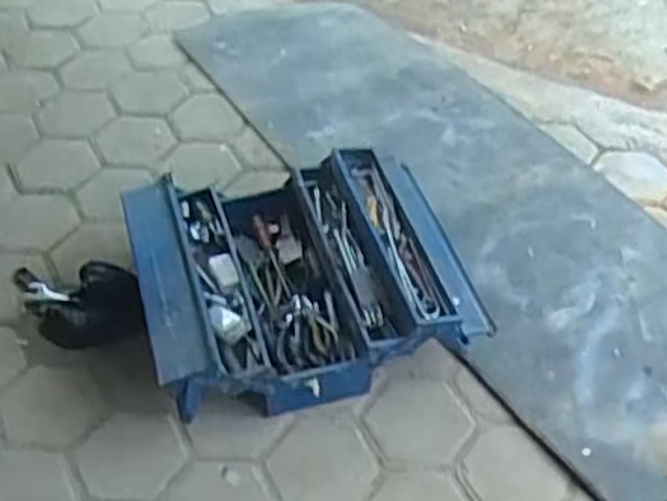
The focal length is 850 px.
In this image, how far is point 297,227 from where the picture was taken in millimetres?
1834

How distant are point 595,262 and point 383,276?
20.15 inches

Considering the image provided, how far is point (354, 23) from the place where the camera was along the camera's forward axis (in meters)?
2.419

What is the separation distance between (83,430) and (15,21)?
4.137ft

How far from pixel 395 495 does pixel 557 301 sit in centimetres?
55.0

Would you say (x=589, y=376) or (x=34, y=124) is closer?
(x=589, y=376)

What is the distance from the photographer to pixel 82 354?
5.378ft

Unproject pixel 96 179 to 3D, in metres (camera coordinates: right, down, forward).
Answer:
(-0.540, -0.161, 1.975)

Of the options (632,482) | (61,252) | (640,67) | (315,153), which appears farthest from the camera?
(640,67)

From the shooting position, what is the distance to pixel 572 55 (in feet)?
7.874

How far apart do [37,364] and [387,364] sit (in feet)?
2.185

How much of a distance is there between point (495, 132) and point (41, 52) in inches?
46.01

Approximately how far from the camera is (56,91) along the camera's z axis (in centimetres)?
216.0

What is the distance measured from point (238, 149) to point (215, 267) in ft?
1.583

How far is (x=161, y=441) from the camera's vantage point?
1.505 meters

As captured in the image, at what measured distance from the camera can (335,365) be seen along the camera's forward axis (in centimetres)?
152.2

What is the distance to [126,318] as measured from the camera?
1647 mm

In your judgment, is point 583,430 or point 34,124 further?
point 34,124

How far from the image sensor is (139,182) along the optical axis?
1.998m

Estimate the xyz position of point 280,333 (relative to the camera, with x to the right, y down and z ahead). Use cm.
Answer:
(-10.1, 16.0, 163.5)

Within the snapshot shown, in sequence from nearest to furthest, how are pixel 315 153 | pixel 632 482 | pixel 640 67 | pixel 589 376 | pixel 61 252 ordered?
1. pixel 632 482
2. pixel 589 376
3. pixel 61 252
4. pixel 315 153
5. pixel 640 67

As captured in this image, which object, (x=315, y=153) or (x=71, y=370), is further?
(x=315, y=153)

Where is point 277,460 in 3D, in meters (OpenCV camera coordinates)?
(-0.100, 0.374, 1.512)
